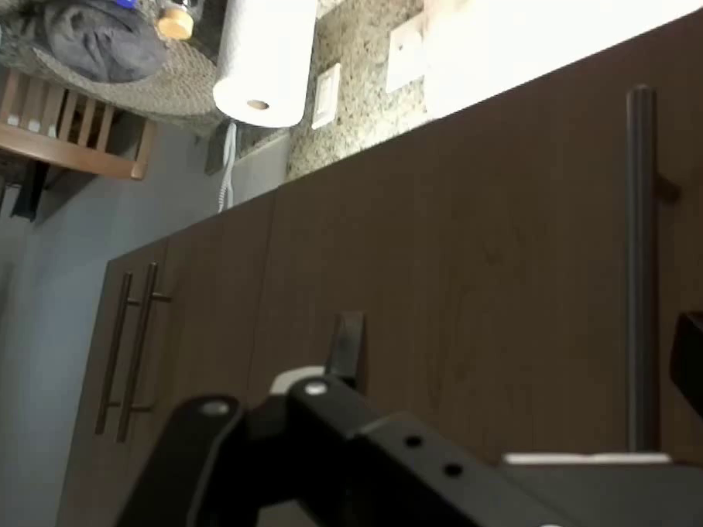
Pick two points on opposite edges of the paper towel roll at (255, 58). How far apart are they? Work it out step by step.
Actual size ≈ 15.1 cm
Opposite edges: (219, 54), (308, 65)
Size in the image = √((308 - 219)² + (65 - 54)²) = 90 px
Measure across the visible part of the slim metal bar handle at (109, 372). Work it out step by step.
Actual size ≈ 20.6 cm
Opposite edges: (100, 434), (126, 272)
Size in the image = √((126 - 100)² + (434 - 272)²) = 164 px
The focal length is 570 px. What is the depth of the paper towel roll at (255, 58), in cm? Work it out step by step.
Depth = focal length × actual size / size in the image = 570 × 15.1 / 90 = 95.6 cm
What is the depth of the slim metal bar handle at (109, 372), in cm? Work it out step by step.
Depth = focal length × actual size / size in the image = 570 × 20.6 / 164 = 71.6 cm
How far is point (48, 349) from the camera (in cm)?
267.4
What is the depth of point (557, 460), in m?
0.098
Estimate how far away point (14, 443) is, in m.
2.826
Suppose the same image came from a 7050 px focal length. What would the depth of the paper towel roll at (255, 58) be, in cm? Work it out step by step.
Depth = focal length × actual size / size in the image = 7050 × 15.1 / 90 = 1182.8 cm
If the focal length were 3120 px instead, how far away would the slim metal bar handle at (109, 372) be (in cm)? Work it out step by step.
Depth = focal length × actual size / size in the image = 3120 × 20.6 / 164 = 391.9 cm
